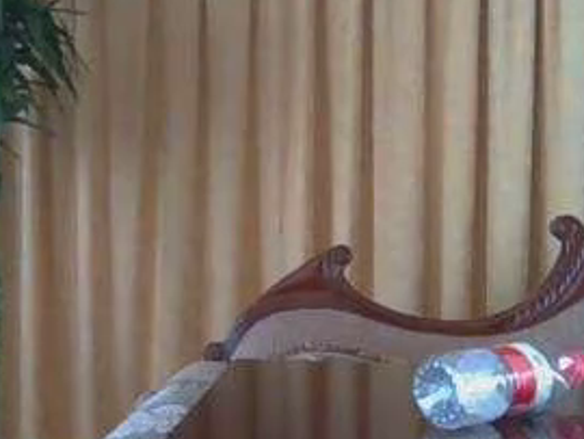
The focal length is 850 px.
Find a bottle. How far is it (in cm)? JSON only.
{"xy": [472, 386], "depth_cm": 70.7}
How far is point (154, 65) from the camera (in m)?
2.770
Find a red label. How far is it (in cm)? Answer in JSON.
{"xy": [526, 381], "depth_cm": 73.2}
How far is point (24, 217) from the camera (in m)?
2.847
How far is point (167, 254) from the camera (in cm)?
280.9
